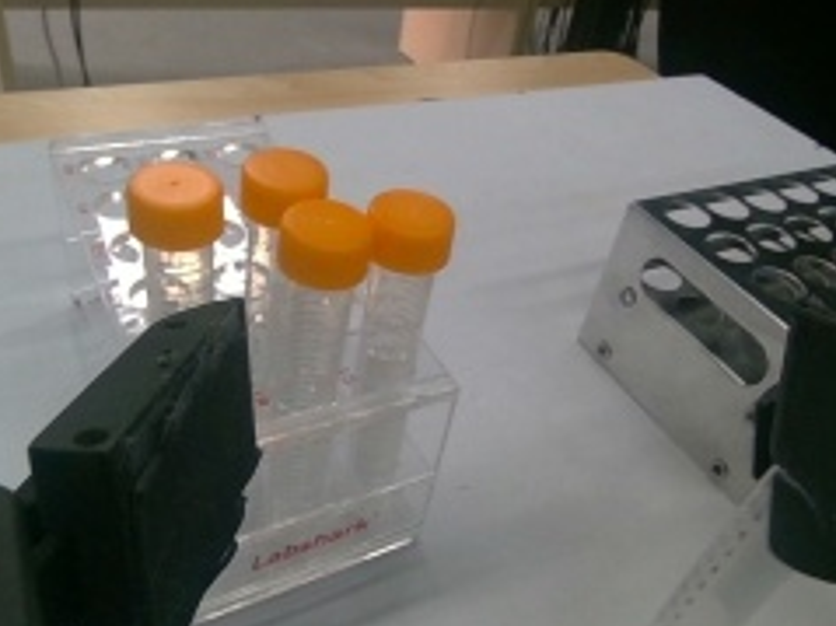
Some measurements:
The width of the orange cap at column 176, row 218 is 2.0 cm.
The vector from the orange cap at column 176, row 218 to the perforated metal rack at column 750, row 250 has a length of 21.5 cm.
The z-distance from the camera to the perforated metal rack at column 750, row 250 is 28.6 cm.
